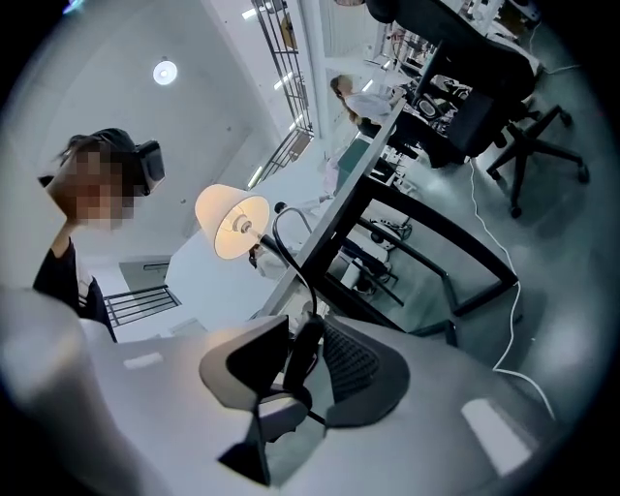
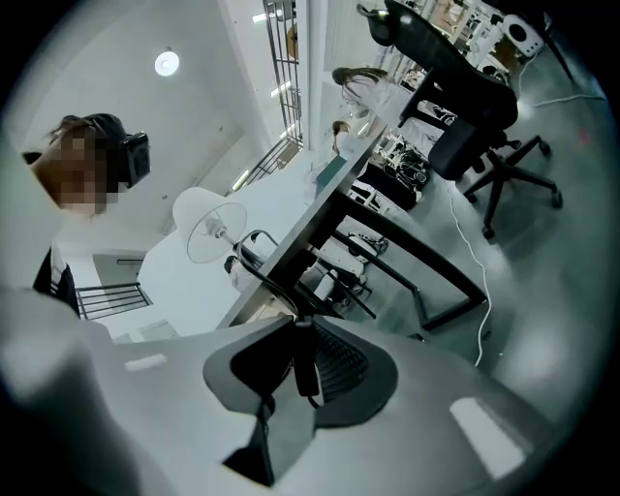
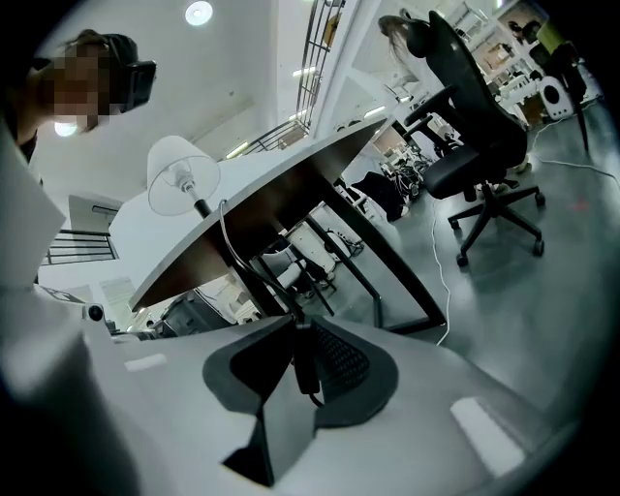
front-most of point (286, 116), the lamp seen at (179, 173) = The lamp seen at (179, 173)
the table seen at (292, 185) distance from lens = 0.29 m
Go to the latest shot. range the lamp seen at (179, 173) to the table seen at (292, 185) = 0.32 m
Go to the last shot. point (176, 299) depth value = 1.39 m
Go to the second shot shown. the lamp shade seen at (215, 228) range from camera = 0.39 m
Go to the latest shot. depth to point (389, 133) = 5.15 m
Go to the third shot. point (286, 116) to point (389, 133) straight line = 4.61 m
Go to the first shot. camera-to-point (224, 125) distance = 3.83 m
